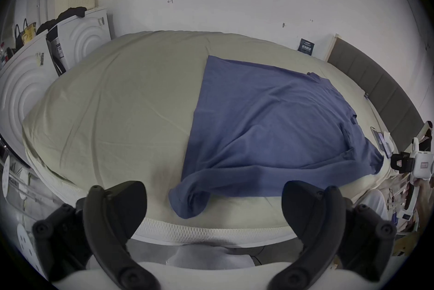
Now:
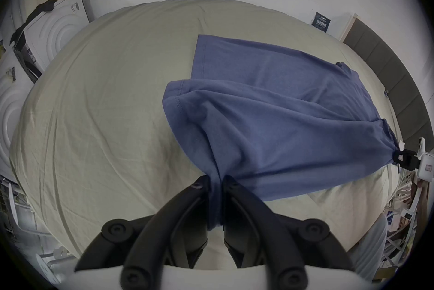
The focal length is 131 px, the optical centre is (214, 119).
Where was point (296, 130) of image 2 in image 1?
[266, 101]
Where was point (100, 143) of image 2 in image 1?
[148, 104]
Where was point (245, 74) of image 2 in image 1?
[236, 77]
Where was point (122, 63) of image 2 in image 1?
[159, 68]
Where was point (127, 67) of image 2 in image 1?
[163, 70]
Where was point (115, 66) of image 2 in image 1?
[153, 69]
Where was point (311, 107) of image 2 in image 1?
[277, 93]
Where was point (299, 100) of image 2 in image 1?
[269, 89]
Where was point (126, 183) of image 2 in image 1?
[167, 120]
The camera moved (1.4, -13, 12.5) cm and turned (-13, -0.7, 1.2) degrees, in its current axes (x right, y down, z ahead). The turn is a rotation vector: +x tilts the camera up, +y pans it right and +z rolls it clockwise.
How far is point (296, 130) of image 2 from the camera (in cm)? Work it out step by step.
In image 1: (266, 101)
Lens distortion: too large to triangulate
Depth: about 16.1 cm
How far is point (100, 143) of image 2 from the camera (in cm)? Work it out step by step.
In image 1: (148, 104)
Lens distortion: too large to triangulate
Depth: about 14.1 cm
